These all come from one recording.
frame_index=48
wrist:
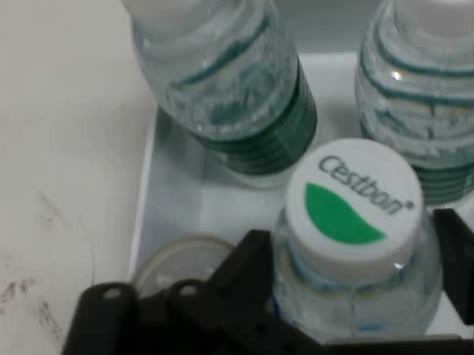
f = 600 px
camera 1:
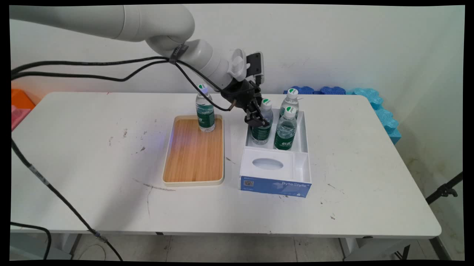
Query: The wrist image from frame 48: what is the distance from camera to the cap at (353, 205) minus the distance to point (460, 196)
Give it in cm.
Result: -11.6 cm.
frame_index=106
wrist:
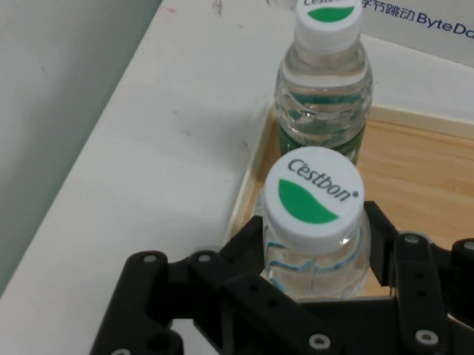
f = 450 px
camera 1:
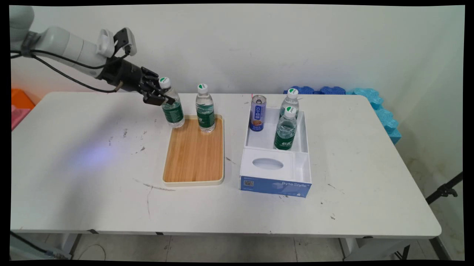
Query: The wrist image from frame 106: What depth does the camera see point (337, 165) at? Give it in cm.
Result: 16.3 cm.
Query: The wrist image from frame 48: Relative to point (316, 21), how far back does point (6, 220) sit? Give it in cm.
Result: 6.1 cm.
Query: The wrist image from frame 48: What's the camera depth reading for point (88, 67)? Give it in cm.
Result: 39.5 cm.
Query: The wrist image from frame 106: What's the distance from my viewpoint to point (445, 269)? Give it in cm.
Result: 14.7 cm.
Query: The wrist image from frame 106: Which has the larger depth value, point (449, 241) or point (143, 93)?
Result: Point (143, 93).
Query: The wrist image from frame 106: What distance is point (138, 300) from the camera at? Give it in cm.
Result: 12.1 cm.
